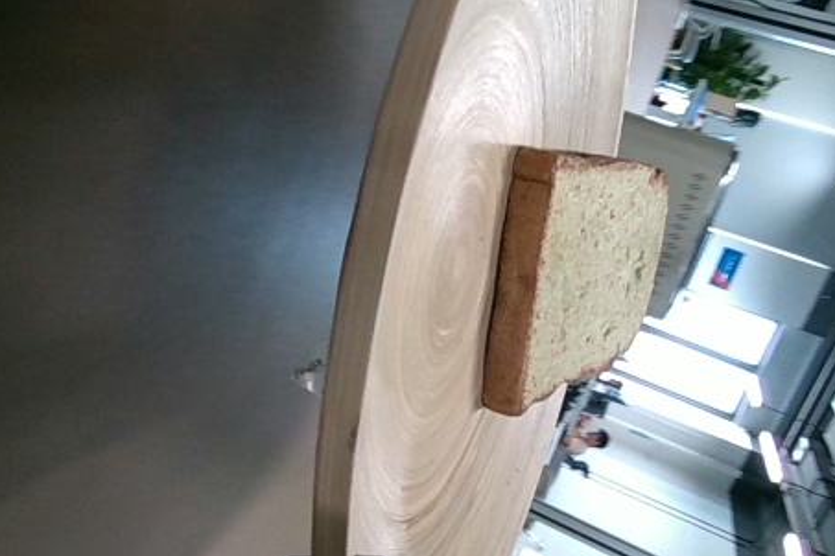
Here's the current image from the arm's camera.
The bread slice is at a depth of 23.7 centimetres.
